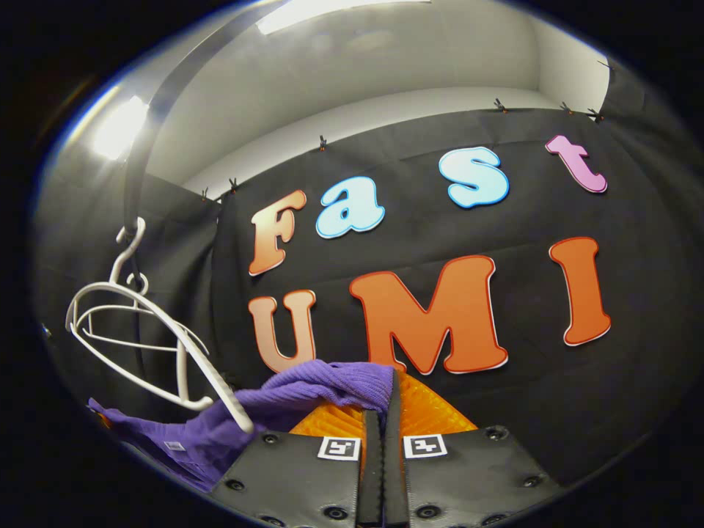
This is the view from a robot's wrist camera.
Which is further off, point x=350, y=112 or point x=302, y=215?
A: point x=302, y=215
B: point x=350, y=112
Answer: B
quick check: point x=335, y=297 or point x=477, y=213 closer to cam?
A: point x=335, y=297
B: point x=477, y=213
Answer: B
Point x=562, y=185 or point x=411, y=124: which one is nearer the camera?
A: point x=411, y=124
B: point x=562, y=185
Answer: B
Depth to point x=292, y=264, please.
A: 79 cm
B: 51 cm
Answer: A
